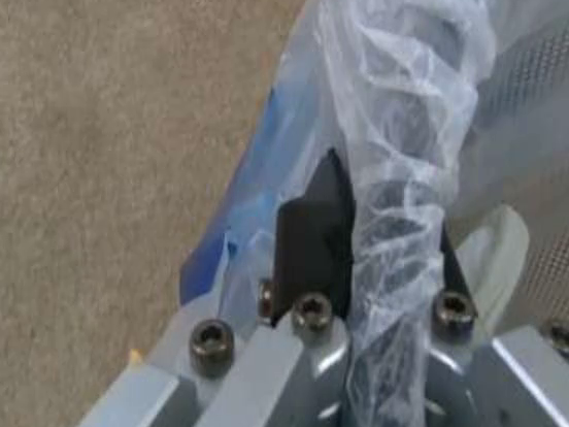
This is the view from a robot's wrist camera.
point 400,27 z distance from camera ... 116 mm
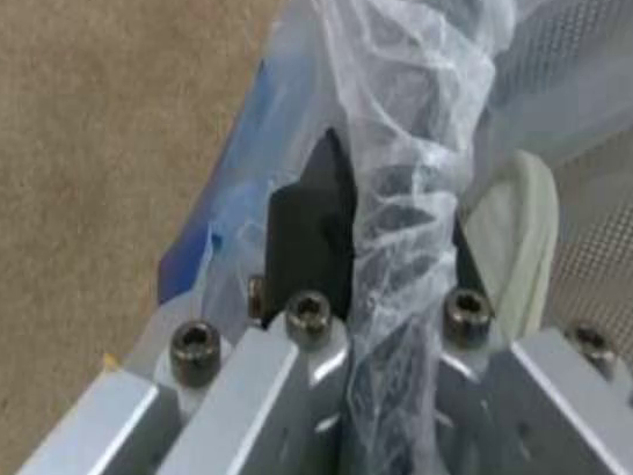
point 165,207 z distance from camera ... 456 mm
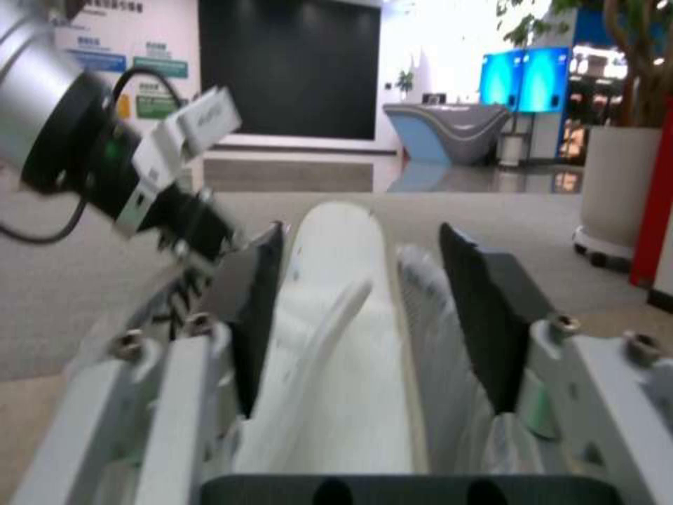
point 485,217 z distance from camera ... 2701 mm
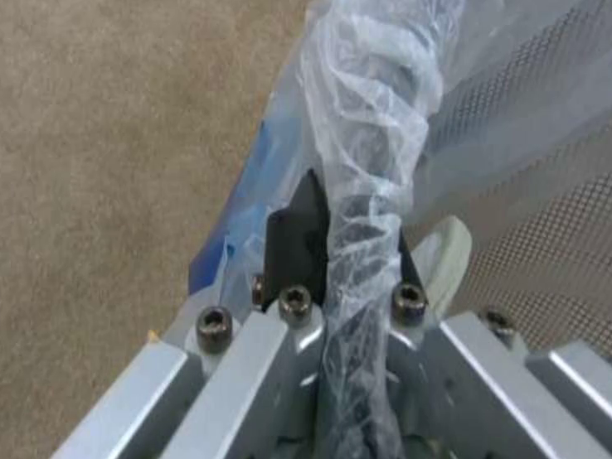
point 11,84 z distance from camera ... 451 mm
